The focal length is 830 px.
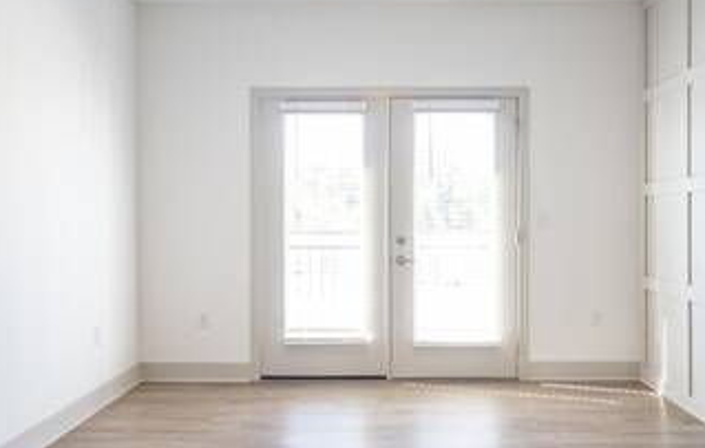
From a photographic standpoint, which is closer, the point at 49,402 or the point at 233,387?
the point at 49,402

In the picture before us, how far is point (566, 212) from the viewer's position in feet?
20.0

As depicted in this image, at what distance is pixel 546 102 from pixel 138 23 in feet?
10.1

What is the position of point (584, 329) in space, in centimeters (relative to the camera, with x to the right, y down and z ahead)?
(175, 80, 611)

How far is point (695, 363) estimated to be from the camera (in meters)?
4.91

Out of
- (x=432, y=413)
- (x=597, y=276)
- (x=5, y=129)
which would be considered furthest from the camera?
(x=597, y=276)

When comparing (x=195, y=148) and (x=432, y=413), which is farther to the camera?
(x=195, y=148)

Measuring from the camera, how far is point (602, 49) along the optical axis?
6.08m

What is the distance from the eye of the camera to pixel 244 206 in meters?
6.37

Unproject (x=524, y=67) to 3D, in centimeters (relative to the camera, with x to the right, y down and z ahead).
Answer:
(130, -118, 615)

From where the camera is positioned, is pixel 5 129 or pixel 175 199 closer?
pixel 5 129

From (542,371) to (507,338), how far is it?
1.18 feet

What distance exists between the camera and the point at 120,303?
6.01 metres

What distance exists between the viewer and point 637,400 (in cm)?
537

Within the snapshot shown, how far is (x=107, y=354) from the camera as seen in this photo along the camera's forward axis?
5744mm

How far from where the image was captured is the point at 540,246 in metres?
6.13

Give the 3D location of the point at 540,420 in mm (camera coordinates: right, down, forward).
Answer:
(1134, 1183, 4917)

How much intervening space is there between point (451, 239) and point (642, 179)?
58.7 inches

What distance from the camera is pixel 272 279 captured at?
21.1ft

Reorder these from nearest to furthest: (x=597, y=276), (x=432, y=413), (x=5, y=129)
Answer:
(x=5, y=129) → (x=432, y=413) → (x=597, y=276)

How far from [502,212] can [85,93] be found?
2965mm

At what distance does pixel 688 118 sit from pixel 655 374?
1.85 meters

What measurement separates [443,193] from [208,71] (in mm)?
1968
